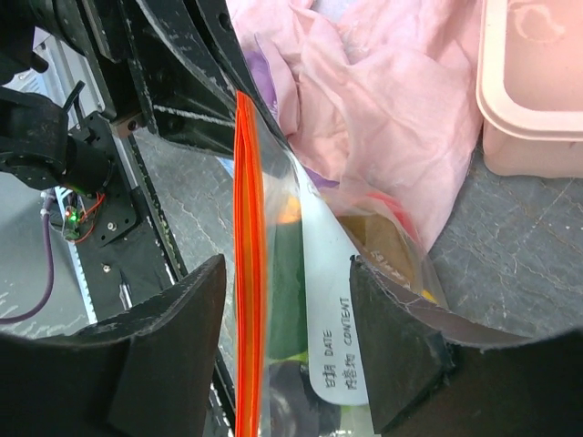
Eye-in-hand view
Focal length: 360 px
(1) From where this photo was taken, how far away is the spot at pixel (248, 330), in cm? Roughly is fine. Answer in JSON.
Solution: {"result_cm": 15}
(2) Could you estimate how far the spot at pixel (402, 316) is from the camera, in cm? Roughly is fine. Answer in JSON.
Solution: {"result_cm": 8}
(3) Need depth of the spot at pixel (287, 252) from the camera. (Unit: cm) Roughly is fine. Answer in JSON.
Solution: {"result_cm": 17}
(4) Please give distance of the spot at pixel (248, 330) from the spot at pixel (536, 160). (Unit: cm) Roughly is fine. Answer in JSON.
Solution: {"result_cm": 24}
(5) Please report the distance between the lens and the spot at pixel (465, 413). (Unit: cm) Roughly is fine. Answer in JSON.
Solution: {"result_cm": 6}
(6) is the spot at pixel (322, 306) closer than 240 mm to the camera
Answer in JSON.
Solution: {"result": true}
